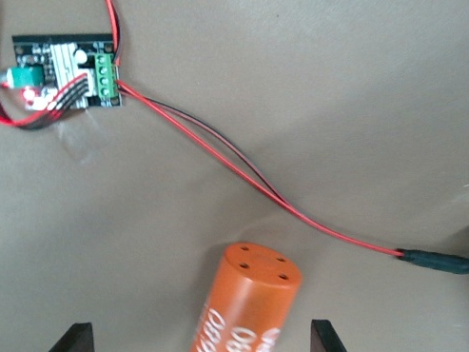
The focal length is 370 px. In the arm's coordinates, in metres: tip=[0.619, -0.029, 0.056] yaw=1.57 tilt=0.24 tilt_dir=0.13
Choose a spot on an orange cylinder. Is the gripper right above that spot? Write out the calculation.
Orange cylinder: at (257, 282)
Going straight down, the gripper lands at: (207, 257)
Error right in the image ≈ 0.027 m
Error up in the image ≈ 0.007 m (measured in the arm's xy plane; from this camera angle, the point appears below the landing spot)
Image right, in the arm's axes = (cos(yaw), sin(yaw)) = (cos(1.57), sin(1.57)) = (0.001, 1.000)
Image up, in the arm's axes = (-sin(yaw), cos(yaw)) = (-1.000, 0.001)
Move = error right × image right + error up × image up = 0.027 × (0.001, 1.000) + 0.007 × (-1.000, 0.001) = (-0.007, 0.027) m
New position = tip + move = (0.619, -0.029) + (-0.007, 0.027) = (0.612, -0.002) m
Distance to move = √((-0.007)² + 0.027²) = 0.028 m
Lined up (within 0.02 m)? 0.028 ≥ 0.02, so no
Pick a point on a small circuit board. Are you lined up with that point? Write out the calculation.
Small circuit board: at (49, 60)
Going straight down, the gripper lands at: (207, 257)
Error right in the image ≈ -0.072 m
Error up in the image ≈ 0.116 m
Image right, in the arm's axes = (cos(yaw), sin(yaw)) = (cos(1.57), sin(1.57)) = (0.001, 1.000)
Image up, in the arm's axes = (-sin(yaw), cos(yaw)) = (-1.000, 0.001)
Move = error right × image right + error up × image up = -0.072 × (0.001, 1.000) + 0.116 × (-1.000, 0.001) = (-0.116, -0.072) m
New position = tip + move = (0.619, -0.029) + (-0.116, -0.072) = (0.503, -0.101) m
Distance to move = √((-0.116)² + (-0.072)²) = 0.137 m
Lined up (within 0.02 m)? 0.137 ≥ 0.02, so no
